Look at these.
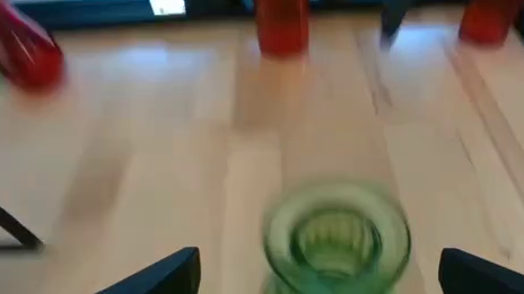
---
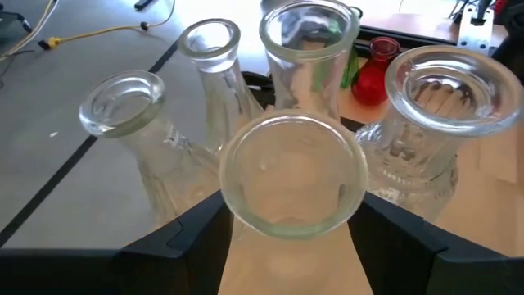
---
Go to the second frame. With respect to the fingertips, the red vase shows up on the right side of the frame.
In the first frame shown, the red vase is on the left.
